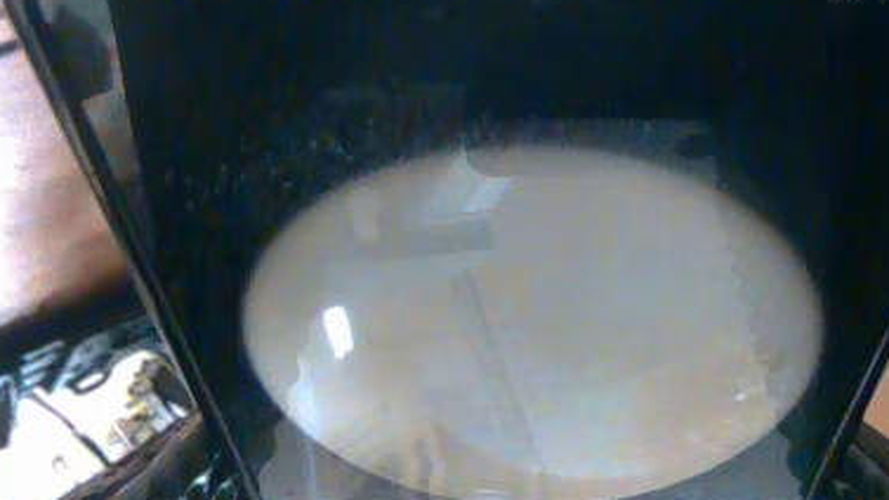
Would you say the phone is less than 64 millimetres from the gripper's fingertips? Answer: yes
